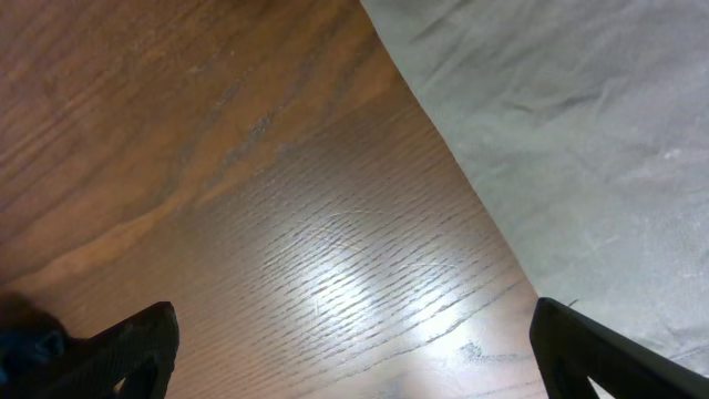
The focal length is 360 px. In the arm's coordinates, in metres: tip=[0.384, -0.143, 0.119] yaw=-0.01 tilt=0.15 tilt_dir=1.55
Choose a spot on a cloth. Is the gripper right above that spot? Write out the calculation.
Cloth: at (559, 83)
Going straight down, the gripper lands at: (352, 197)
Offset right in the picture ~ 0.111 m
Offset up in the picture ~ 0.067 m
Picture right, in the arm's axes = (cos(yaw), sin(yaw)) = (cos(-0.01), sin(-0.01)) = (1.000, -0.010)
Picture up, in the arm's axes = (-sin(yaw), cos(yaw)) = (0.010, 1.000)
Move = offset right * picture right + offset up * picture up = 0.111 * (1.000, -0.010) + 0.067 * (0.010, 1.000) = (0.112, 0.066) m
Target = tip + move = (0.384, -0.143) + (0.112, 0.066) = (0.496, -0.077) m
Length of the move = sqrt(0.112**2 + 0.066**2) = 0.130 m
Lined up (within 0.02 m)? 0.130 >= 0.02, so no
